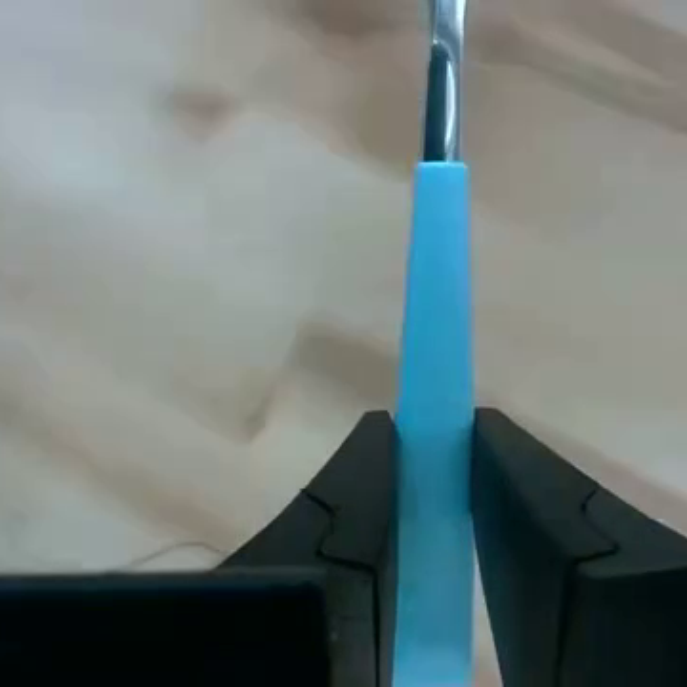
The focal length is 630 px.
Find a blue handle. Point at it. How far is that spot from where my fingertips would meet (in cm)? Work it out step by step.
Where the fingertips would meet: at (443, 447), depth ≈ 10.9 cm
Blue handle: at (436, 340), depth ≈ 9.7 cm
Forward = object depth − fingertip depth = 9.7 − 10.9 = -1.2 cm
Right of the fingertips ≈ -0.2 cm
Down from the fingertips ≈ -1.9 cm
Distance = √(forward² + right² + down²) = √((-1.2)² + (-0.2)² + (-1.9)²) = 2.3 cm
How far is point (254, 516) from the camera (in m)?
0.193
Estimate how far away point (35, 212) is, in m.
0.193
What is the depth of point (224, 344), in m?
0.185
